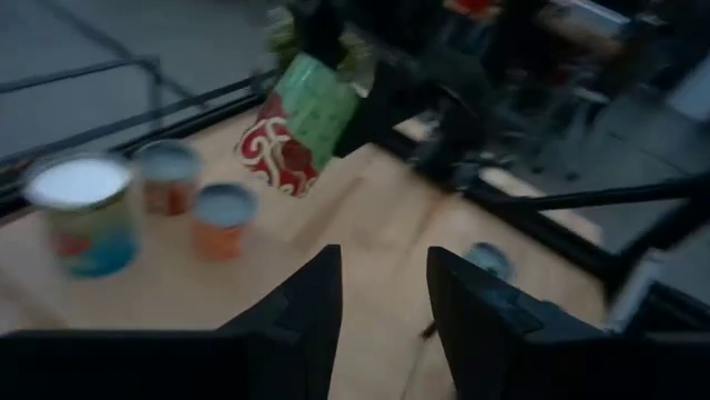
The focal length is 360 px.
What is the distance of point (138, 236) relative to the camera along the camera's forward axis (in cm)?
37.5

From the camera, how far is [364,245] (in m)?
0.532

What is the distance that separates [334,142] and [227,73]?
246.4 centimetres

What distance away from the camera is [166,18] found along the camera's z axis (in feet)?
8.793

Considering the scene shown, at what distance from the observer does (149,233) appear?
0.382m

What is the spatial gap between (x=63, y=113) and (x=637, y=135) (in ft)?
17.278

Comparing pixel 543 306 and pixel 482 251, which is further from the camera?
pixel 482 251

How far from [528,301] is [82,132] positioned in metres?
2.051

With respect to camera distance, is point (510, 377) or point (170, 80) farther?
point (170, 80)

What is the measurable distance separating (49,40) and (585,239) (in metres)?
2.770

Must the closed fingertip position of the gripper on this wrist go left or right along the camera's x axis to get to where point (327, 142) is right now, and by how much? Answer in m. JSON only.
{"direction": "left", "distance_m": 0.030}

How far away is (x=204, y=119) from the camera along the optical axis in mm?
602

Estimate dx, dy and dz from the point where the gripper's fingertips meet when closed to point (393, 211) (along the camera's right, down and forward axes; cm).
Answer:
(5.0, -0.5, 49.9)

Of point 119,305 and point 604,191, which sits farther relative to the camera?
point 604,191

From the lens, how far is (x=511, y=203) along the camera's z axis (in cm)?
68.9

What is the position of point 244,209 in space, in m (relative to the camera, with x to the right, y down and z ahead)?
(-0.117, 0.006, 0.372)

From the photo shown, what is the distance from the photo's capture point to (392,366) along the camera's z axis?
14.29 inches

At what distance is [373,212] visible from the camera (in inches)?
23.23

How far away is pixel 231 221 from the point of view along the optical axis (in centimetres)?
35.4

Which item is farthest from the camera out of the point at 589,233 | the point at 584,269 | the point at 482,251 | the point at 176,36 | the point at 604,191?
the point at 176,36

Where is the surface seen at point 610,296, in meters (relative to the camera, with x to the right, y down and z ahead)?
(0.448, 0.164, 0.629)

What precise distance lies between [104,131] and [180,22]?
1481 mm

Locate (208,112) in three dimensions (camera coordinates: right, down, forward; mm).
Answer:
(-258, -156, 617)

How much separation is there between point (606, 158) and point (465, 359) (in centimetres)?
400.1

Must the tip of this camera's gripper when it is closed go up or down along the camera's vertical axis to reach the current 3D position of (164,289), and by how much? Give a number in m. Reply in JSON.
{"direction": "down", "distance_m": 0.064}

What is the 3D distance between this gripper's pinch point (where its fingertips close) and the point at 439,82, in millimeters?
133

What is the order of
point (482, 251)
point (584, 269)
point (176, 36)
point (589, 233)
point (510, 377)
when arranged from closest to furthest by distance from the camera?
1. point (510, 377)
2. point (482, 251)
3. point (584, 269)
4. point (589, 233)
5. point (176, 36)
